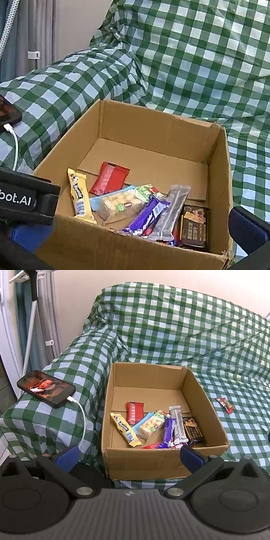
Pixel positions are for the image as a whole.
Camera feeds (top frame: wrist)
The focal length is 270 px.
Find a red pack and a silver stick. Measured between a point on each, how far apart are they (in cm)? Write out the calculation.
Red pack: at (109, 178), depth ≈ 50.7 cm
Silver stick: at (171, 214), depth ≈ 43.7 cm
Gap across the image ≈ 12.3 cm
Depth gap = 50.7 − 43.7 = 7.0 cm
Total distance = √(gap across the image² + depth gap²) = √(12.3² + 7.0²) = 14.2 cm
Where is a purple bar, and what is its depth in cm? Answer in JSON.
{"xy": [144, 217], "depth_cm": 40.6}
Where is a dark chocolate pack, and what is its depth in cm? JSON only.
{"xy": [194, 226], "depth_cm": 42.3}
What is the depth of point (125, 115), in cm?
59.9
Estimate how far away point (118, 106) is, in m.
0.59
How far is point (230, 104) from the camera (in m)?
0.79
